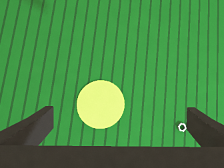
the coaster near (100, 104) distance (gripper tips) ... 290 mm.
